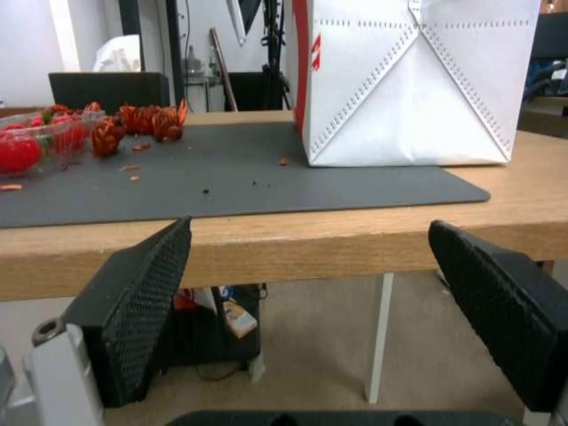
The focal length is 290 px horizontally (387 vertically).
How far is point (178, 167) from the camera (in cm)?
28.8
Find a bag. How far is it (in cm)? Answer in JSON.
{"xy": [414, 89], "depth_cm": 25.8}
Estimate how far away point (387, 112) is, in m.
0.26
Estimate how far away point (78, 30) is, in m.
0.73
